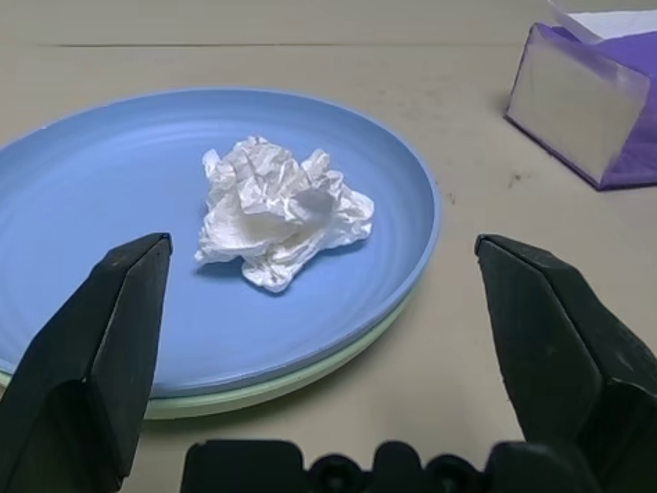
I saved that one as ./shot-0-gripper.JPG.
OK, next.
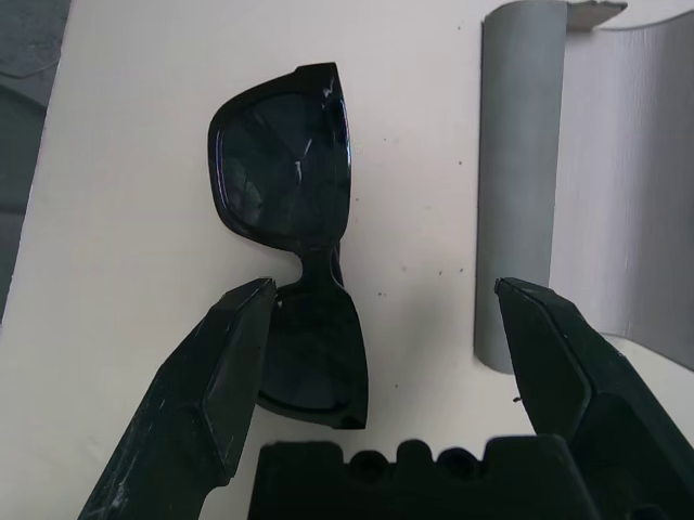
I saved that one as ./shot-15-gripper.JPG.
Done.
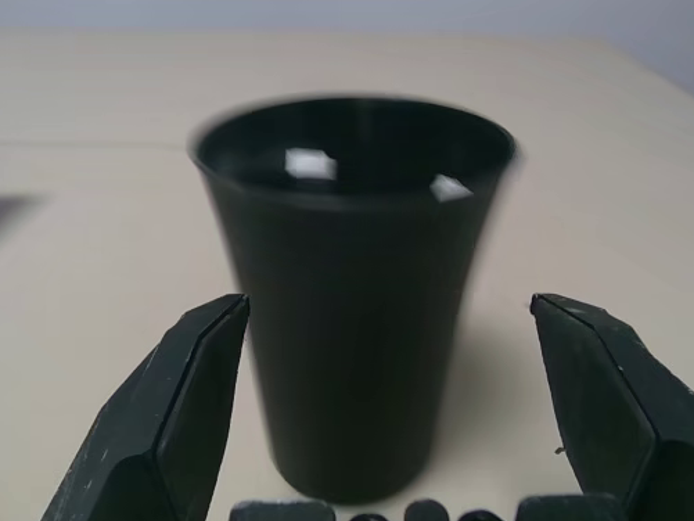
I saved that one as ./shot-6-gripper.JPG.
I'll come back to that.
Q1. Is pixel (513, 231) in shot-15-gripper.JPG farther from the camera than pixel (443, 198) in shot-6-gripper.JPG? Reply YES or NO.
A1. YES.

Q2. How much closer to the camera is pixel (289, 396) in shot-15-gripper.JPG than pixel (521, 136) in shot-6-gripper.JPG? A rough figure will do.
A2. 31 centimetres.

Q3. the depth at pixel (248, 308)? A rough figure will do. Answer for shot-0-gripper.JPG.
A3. ~19 centimetres.

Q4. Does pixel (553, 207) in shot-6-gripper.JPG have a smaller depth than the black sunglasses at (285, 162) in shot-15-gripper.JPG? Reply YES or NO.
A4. NO.

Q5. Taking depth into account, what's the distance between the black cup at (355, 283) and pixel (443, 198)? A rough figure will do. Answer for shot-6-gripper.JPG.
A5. ~3 centimetres.

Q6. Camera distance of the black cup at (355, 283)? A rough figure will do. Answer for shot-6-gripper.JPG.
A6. ~12 centimetres.

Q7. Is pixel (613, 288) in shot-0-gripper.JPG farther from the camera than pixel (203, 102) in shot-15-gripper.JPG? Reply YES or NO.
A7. YES.

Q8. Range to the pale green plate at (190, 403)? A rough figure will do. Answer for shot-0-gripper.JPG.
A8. ~14 centimetres.

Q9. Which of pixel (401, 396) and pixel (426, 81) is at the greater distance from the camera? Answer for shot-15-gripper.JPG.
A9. Pixel (401, 396).

